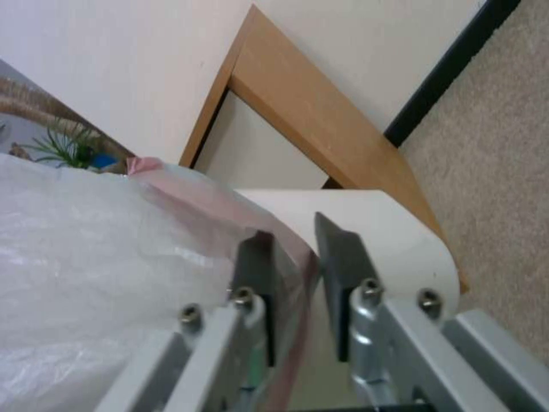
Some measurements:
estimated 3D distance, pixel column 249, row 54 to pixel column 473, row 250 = 43.5 centimeters.
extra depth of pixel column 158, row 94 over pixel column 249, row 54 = 29.0 centimeters.
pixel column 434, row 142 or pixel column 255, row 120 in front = Pixel column 255, row 120.
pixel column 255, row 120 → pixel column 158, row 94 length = 44.7 centimeters.
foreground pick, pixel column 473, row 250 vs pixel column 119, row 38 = Pixel column 473, row 250.
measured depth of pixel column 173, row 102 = 69.2 centimeters.
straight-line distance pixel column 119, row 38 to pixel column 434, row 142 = 74.1 centimeters.
